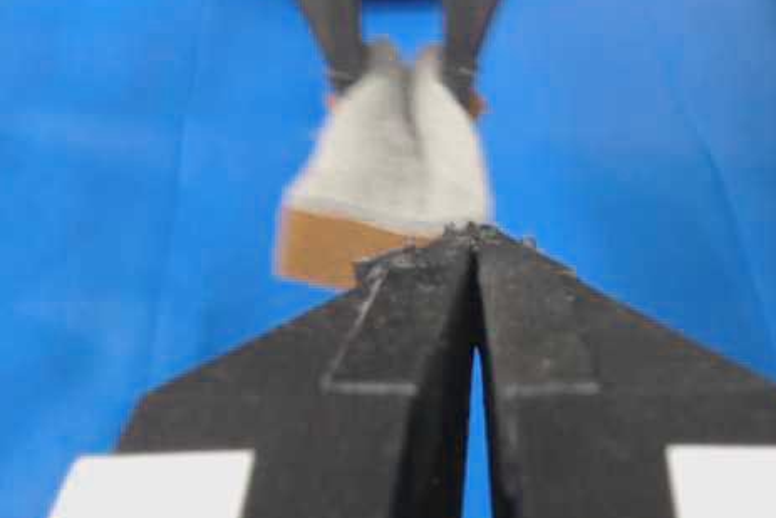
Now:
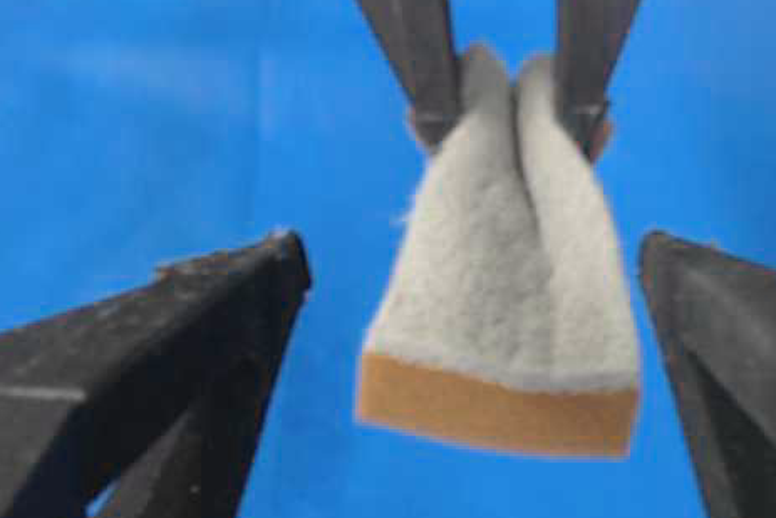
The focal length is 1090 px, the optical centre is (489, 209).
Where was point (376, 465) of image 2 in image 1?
hidden
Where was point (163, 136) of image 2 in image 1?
[99, 181]
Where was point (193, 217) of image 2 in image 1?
[124, 242]
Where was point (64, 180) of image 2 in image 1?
[8, 213]
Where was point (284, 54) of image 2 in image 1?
[209, 122]
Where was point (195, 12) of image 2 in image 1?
[132, 89]
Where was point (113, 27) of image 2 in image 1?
[58, 98]
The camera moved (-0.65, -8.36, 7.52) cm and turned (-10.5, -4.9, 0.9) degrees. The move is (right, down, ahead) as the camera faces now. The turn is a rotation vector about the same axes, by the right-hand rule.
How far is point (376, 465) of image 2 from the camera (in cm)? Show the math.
In image 1: hidden, so can't triangulate
Depth ≈ 39.0 cm
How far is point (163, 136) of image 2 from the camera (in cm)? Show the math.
In image 1: (99, 181)
Lens distortion: small
With the camera's turn undone = (99, 181) rotated by (10.5, 4.9, -0.9) degrees = (193, -13)
Shift in y = -13 − 136 = -149 px
Pixels from centre = -13 − 209 = -222 px
Depth = (focal length × move down − pixels from centre × move ahead) / shift = (1090 × (-8.36) − (-222) × 7.52) / (-149) = (-9112.4 − (-1669.44)) / (-149) = -7442.96 / (-149) = 50.0 cm
